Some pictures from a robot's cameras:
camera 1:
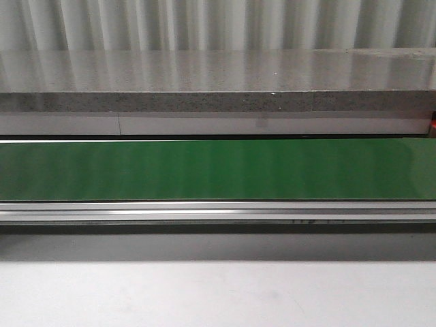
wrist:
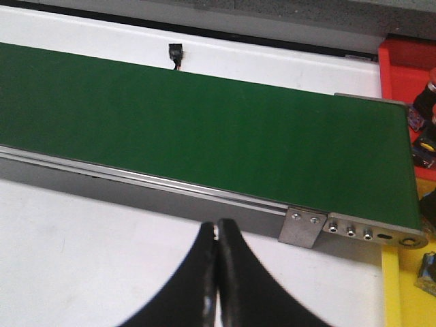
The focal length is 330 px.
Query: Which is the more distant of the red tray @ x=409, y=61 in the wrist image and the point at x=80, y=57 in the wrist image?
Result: red tray @ x=409, y=61 in the wrist image
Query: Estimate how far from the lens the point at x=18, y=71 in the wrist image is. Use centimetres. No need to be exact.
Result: 40
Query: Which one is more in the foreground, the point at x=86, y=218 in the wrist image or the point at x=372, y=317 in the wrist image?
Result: point at x=372, y=317 in the wrist image
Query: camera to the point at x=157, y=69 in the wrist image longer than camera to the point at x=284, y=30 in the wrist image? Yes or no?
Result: no
